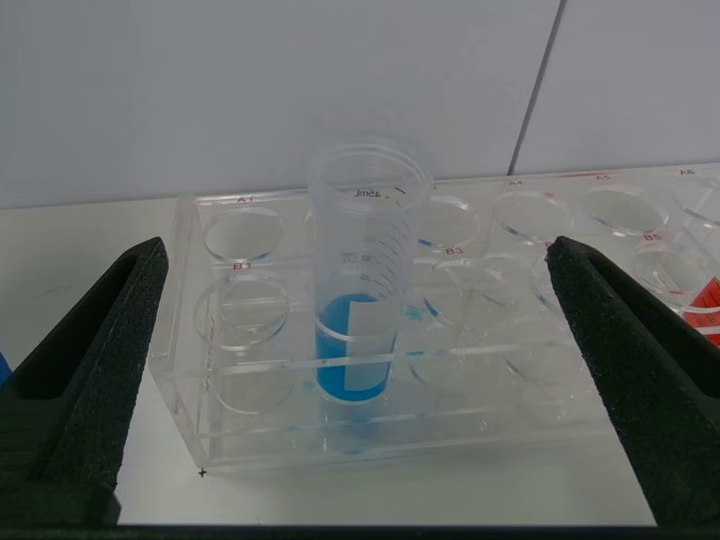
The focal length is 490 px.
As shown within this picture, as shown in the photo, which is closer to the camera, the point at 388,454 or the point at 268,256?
the point at 388,454

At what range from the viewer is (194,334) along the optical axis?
220mm

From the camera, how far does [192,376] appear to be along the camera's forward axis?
8.03 inches

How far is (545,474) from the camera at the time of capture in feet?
0.673

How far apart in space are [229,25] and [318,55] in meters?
0.047

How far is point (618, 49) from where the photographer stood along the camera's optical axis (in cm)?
28.3

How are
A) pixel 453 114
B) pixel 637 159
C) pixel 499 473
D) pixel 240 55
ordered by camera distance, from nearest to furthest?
1. pixel 499 473
2. pixel 240 55
3. pixel 453 114
4. pixel 637 159

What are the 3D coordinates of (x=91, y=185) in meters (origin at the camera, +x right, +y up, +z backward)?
(-0.167, 0.053, -0.286)

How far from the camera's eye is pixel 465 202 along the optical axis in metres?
0.295

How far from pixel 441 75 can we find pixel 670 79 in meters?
0.149

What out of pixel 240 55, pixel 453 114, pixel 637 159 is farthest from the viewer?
pixel 637 159

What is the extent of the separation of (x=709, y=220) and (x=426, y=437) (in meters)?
0.241

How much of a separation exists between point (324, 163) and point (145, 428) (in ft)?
0.580

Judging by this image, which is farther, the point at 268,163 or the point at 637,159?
the point at 637,159

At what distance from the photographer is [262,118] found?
0.887 ft

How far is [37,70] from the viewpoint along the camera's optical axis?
0.230 meters

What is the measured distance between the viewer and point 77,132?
0.846 feet

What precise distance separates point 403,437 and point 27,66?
25.7 cm

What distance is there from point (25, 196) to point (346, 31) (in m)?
0.219

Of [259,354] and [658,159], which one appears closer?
[259,354]

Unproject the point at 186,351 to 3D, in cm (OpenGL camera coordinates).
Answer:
(-8.0, -3.7, -21.6)

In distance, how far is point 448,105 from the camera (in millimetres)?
283

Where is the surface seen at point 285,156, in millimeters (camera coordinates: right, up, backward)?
(-46, 69, -289)
